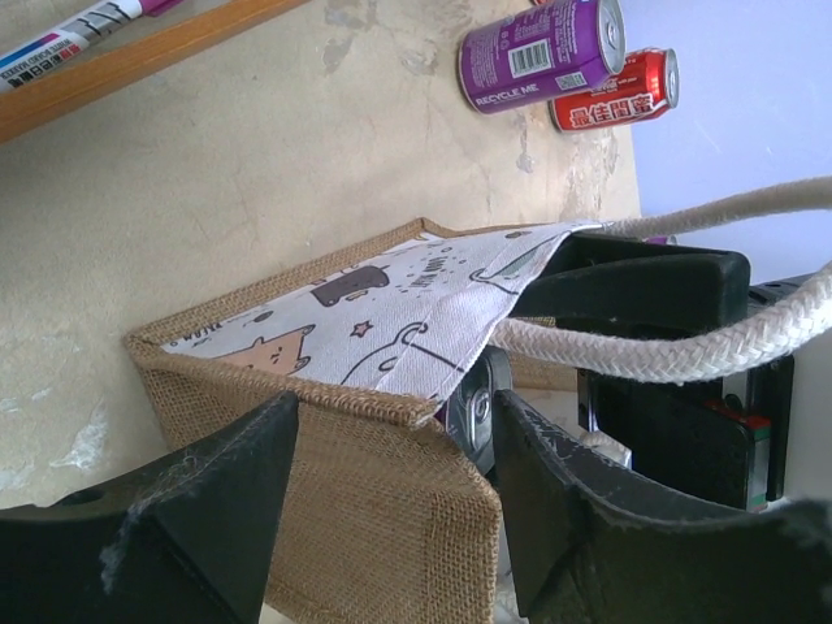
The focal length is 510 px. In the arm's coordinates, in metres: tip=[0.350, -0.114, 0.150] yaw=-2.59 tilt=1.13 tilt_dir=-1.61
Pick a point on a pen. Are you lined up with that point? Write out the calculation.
Pen: at (50, 51)
Spot straight below the gripper: (394, 401)
Offset right in the picture ≈ -0.055 m
Offset up in the picture ≈ 0.122 m
Picture right, in the arm's axes = (cos(yaw), sin(yaw)) = (cos(-2.59), sin(-2.59)) = (-0.852, -0.524)
Picture up, in the arm's axes = (-sin(yaw), cos(yaw)) = (0.524, -0.852)
Move = offset right × picture right + offset up × picture up = -0.055 × (-0.852, -0.524) + 0.122 × (0.524, -0.852) = (0.111, -0.075) m
Goal = tip + move = (0.350, -0.114) + (0.111, -0.075) = (0.461, -0.189) m
Length of the move = √(0.111² + (-0.075)²) = 0.134 m
Lined up (within 0.02 m)? 0.134 ≥ 0.02, so no
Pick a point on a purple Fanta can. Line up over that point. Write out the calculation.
Purple Fanta can: at (559, 48)
Spot straight below the gripper: (394, 401)
Offset right in the picture ≈ 0.213 m
Offset up in the picture ≈ 0.211 m
Picture right, in the arm's axes = (cos(yaw), sin(yaw)) = (cos(-2.59), sin(-2.59)) = (-0.852, -0.524)
Picture up, in the arm's axes = (-sin(yaw), cos(yaw)) = (0.524, -0.852)
Move = offset right × picture right + offset up × picture up = 0.213 × (-0.852, -0.524) + 0.211 × (0.524, -0.852) = (-0.071, -0.291) m
Goal = tip + move = (0.350, -0.114) + (-0.071, -0.291) = (0.279, -0.405) m
Length of the move = √((-0.071)² + (-0.291)²) = 0.300 m
Lined up before the move (within 0.02 m)? 0.300 ≥ 0.02, so no
